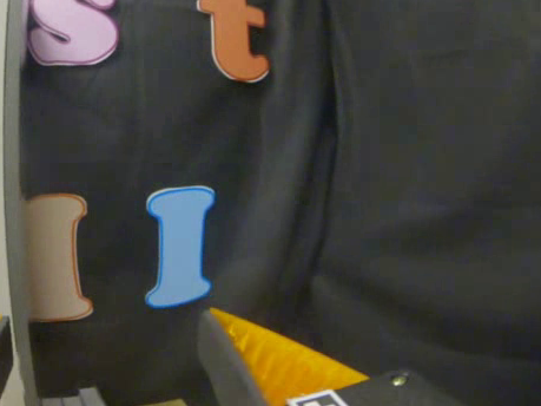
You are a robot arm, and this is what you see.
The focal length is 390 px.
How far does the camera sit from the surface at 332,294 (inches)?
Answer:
approximately 40.6 in
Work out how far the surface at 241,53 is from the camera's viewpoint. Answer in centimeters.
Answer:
approximately 84.1 cm
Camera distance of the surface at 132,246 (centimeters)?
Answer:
approximately 77.8 cm
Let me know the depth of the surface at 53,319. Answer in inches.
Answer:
approximately 27.5 in
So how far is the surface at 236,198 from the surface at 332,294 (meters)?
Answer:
approximately 0.416 m
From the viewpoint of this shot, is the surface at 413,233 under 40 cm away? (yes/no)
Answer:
no
